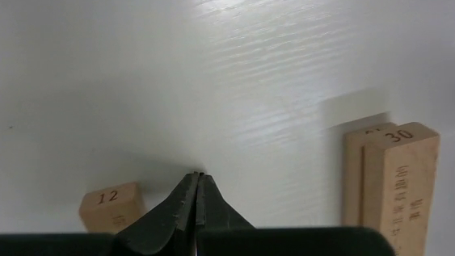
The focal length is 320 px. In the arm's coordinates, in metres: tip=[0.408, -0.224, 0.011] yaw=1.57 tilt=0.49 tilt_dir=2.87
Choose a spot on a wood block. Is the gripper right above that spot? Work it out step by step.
Wood block: at (401, 153)
Going straight down, the gripper lands at: (197, 180)
Gap right in the image: about 0.082 m
Gap up in the image: about 0.019 m
Image right, in the arm's axes = (cos(yaw), sin(yaw)) = (cos(1.57), sin(1.57)) = (0.001, 1.000)
Image up, in the arm's axes = (-sin(yaw), cos(yaw)) = (-1.000, 0.001)
Move = gap right * image right + gap up * image up = 0.082 * (0.001, 1.000) + 0.019 * (-1.000, 0.001) = (-0.019, 0.082) m
Goal = tip + move = (0.408, -0.224) + (-0.019, 0.082) = (0.389, -0.142) m
Distance to move = sqrt((-0.019)^2 + 0.082^2) = 0.084 m
Lined up (within 0.02 m)? 0.084 >= 0.02, so no
